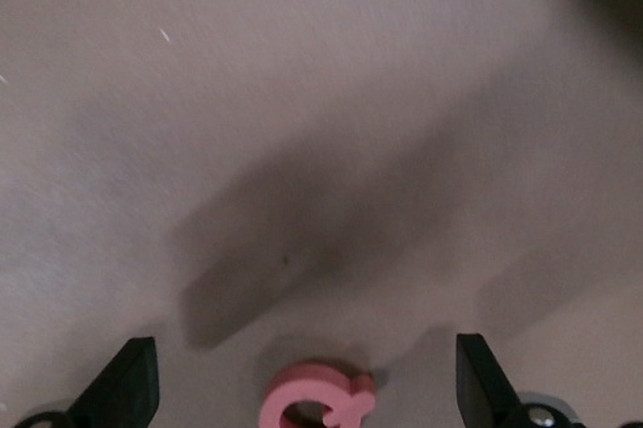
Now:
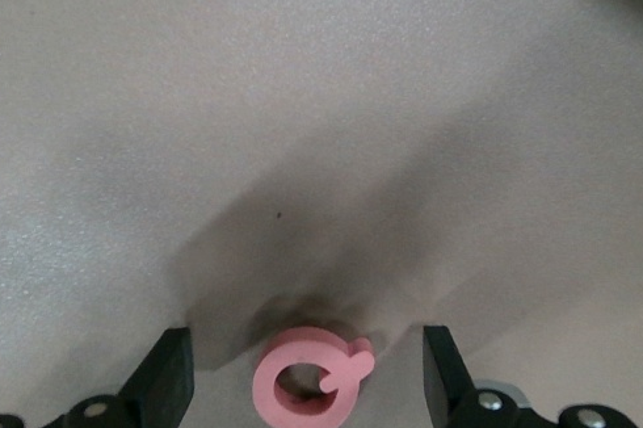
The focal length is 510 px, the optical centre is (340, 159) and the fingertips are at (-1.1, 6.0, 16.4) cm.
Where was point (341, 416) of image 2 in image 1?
out of view
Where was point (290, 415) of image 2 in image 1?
out of view
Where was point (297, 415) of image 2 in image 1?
out of view
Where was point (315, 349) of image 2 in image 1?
[318, 388]
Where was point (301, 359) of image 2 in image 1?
[304, 396]
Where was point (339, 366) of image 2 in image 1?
[341, 404]
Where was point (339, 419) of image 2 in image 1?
out of view
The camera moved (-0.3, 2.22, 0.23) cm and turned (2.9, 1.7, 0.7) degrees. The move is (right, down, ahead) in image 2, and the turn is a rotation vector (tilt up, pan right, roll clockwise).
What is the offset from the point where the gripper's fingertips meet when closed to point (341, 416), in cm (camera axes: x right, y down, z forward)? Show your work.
Same point in image 1: out of view, so can't triangulate
Depth ≈ 15.4 cm
Right of the camera = (x - centre x) × depth / focal length = (341 - 340) × 15.4 / 510 = 0.0 cm
Down from the camera = (y - centre y) × depth / focal length = (416 - 159) × 15.4 / 510 = 7.8 cm
From the fingertips = (right, down, depth) - fingertips = (0.0, 7.8, 15.4) - (-1.1, 6.0, 16.4) = (1.1, 1.8, -1.0) cm
Is that point where the fingertips would close? maybe
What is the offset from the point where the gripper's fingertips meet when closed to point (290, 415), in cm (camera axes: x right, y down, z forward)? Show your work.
Same point in image 1: out of view, so can't triangulate
Depth ≈ 15.4 cm
Right of the camera = (x - centre x) × depth / focal length = (290 - 340) × 15.4 / 510 = -1.5 cm
Down from the camera = (y - centre y) × depth / focal length = (415 - 159) × 15.4 / 510 = 7.7 cm
From the fingertips = (right, down, depth) - fingertips = (-1.5, 7.7, 15.4) - (-1.1, 6.0, 16.4) = (-0.4, 1.7, -1.0) cm
Is that point where the fingertips would close? maybe
